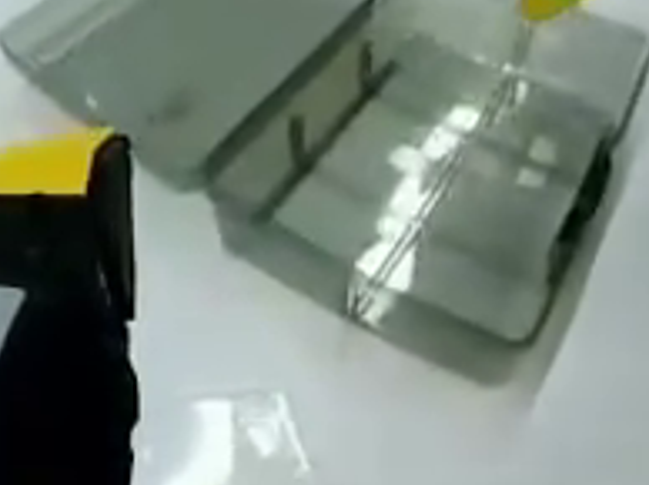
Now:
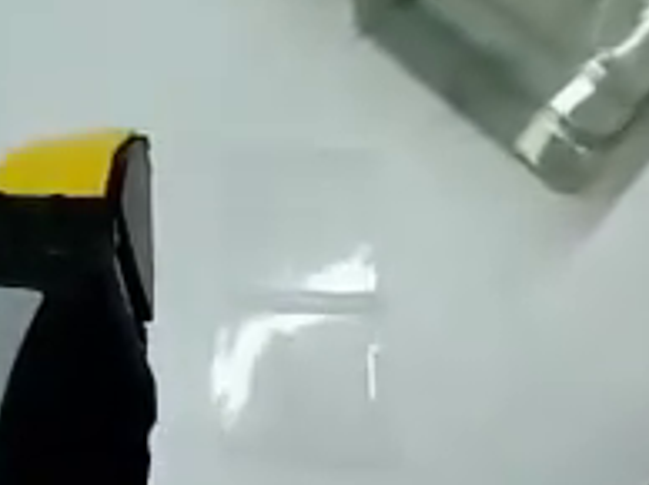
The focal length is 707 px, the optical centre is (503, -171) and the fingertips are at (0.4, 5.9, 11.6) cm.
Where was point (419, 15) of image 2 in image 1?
[289, 229]
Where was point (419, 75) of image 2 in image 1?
[305, 292]
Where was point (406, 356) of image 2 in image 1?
out of view
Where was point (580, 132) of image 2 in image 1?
[493, 334]
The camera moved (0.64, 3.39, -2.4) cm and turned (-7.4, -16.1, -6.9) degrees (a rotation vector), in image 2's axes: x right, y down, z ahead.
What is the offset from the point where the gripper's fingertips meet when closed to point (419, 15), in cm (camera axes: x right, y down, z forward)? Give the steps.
In image 1: (289, 229)
Lens distortion: too large to triangulate
Estimated depth ~ 22.3 cm
Right of the camera = (x - centre x) * depth / focal length = (419 - 503) * 22.3 / 707 = -2.6 cm
Down from the camera = (y - centre y) * depth / focal length = (15 - (-171)) * 22.3 / 707 = 5.9 cm
Offset = (right, down, depth) - fingertips = (-2.6, 5.9, 22.3) - (0.4, 5.9, 11.6) = (-3.0, 0.0, 10.7) cm
Between the fingers? no
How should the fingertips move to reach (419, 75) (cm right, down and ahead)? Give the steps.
In image 1: (305, 292)
Lens distortion: too large to triangulate
Estimated depth ~ 24.6 cm
Right of the camera ~ -3.1 cm
Down from the camera ~ 9.0 cm
Offset = (right, down, depth) - fingertips = (-3.1, 9.0, 24.6) - (0.4, 5.9, 11.6) = (-3.5, 3.1, 13.0) cm
Between the fingers? no
